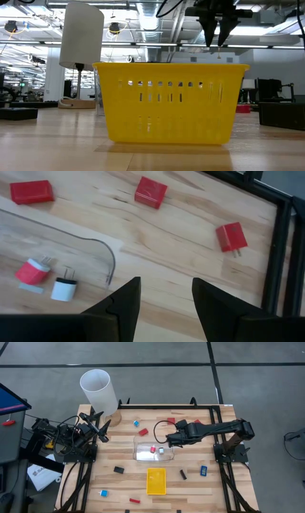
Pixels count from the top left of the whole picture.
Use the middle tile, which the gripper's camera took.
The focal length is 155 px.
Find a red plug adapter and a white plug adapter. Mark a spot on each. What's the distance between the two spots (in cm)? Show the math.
Red plug adapter: pixel (31, 271), depth ≈ 24.1 cm
White plug adapter: pixel (64, 289), depth ≈ 24.8 cm
Difference across the image ≈ 5.5 cm
Depth difference = 24.8 − 24.1 = 0.7 cm
Distance = √(difference across the image² + depth difference²) = √(5.5² + 0.7²) = 5.5 cm
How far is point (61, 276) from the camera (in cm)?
27.9
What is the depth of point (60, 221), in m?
0.29
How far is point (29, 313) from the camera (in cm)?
26.1
